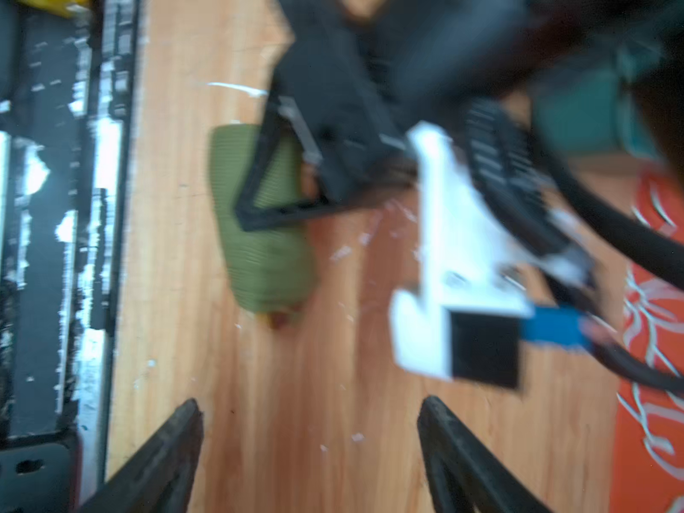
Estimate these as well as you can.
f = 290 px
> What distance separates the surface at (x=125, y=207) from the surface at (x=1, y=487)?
0.145 m.
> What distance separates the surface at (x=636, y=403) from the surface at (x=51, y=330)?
0.778 m.
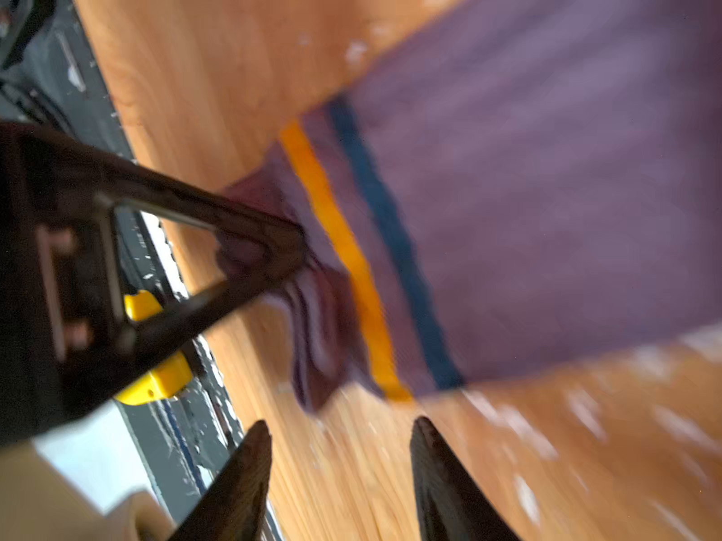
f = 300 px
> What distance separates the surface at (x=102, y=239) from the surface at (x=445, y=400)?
0.120 m.
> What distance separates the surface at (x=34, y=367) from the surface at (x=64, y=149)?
0.043 m.
